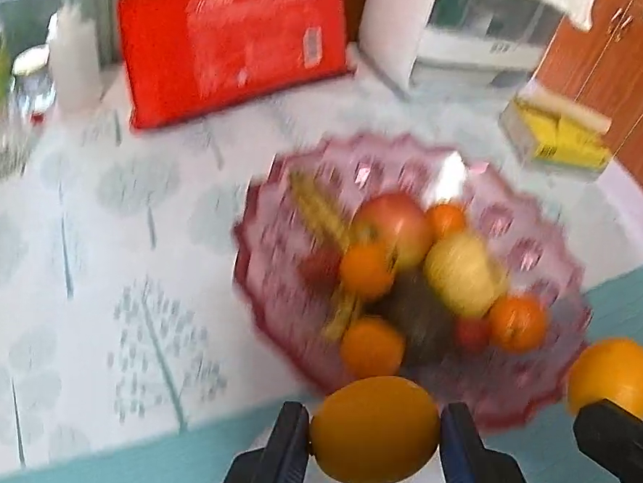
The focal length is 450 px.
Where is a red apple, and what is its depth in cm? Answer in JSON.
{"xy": [392, 218], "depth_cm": 33.8}
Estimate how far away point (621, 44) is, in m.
1.544
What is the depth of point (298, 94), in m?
0.510
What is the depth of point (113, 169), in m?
0.381
